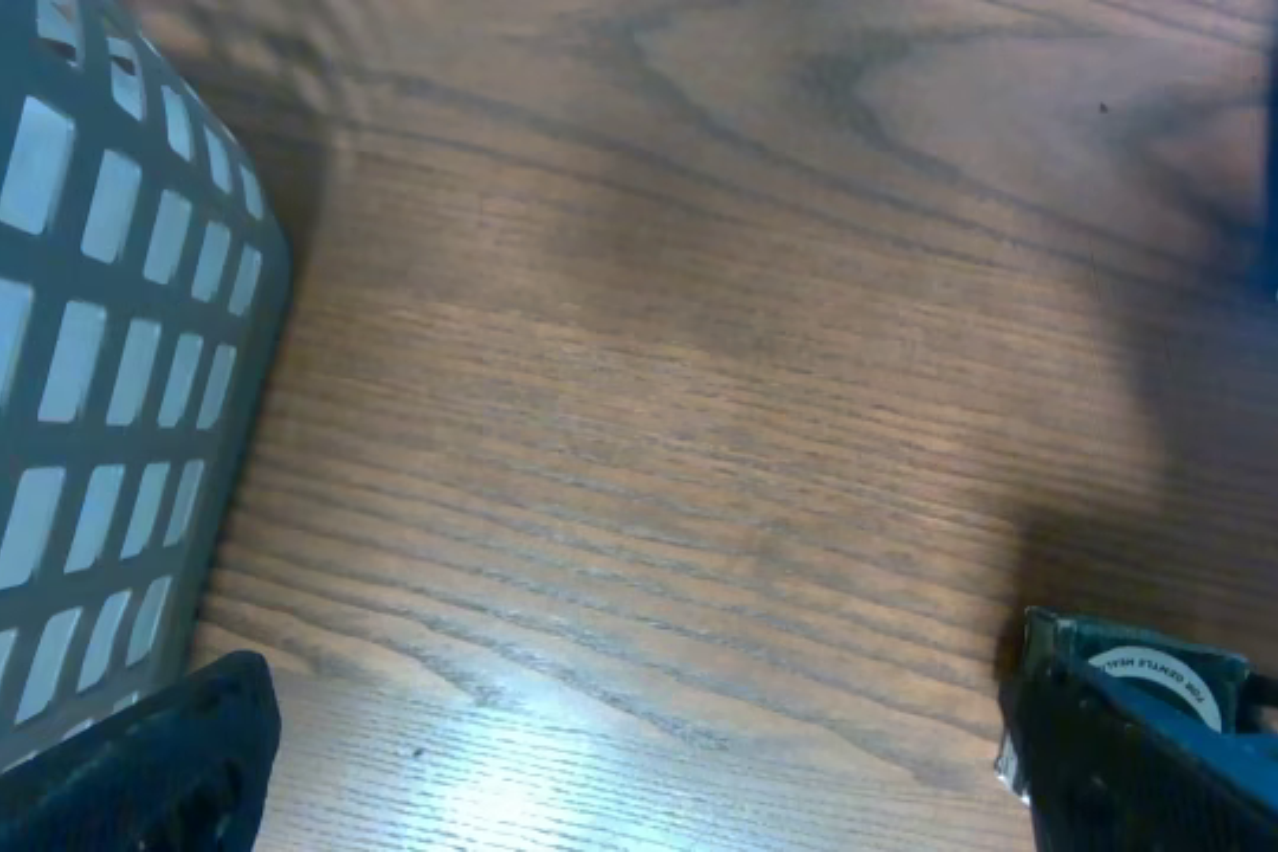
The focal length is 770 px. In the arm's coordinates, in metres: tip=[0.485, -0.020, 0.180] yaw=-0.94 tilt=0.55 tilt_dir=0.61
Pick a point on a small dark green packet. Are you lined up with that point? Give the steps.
Small dark green packet: pixel (1189, 673)
Going straight down, the gripper lands at: (633, 566)
Gap right in the image ~ 0.178 m
Gap up in the image ~ -0.031 m
Image right, in the arm's axes = (cos(yaw), sin(yaw)) = (cos(-0.94), sin(-0.94)) = (0.590, -0.808)
Image up, in the arm's axes = (-sin(yaw), cos(yaw)) = (0.808, 0.590)
Move = gap right * image right + gap up * image up = 0.178 * (0.590, -0.808) + (-0.031) * (0.808, 0.590) = (0.080, -0.162) m
New position = tip + move = (0.485, -0.020) + (0.080, -0.162) = (0.565, -0.182) m
Distance to move = sqrt(0.080**2 + (-0.162)**2) = 0.181 m
Lined up (within 0.02 m)? 0.181 >= 0.02, so no
